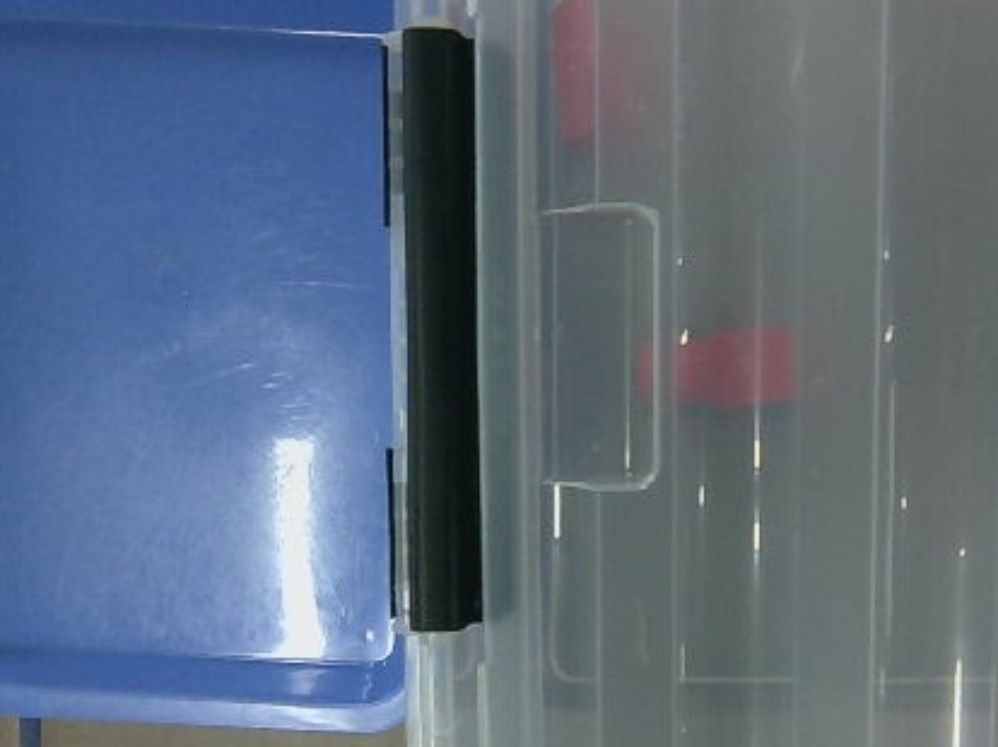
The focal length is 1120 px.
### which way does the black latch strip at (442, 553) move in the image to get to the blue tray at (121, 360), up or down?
up

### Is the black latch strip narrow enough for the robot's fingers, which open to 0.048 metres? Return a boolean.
true

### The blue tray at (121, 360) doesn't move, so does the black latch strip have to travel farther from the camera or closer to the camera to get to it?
farther

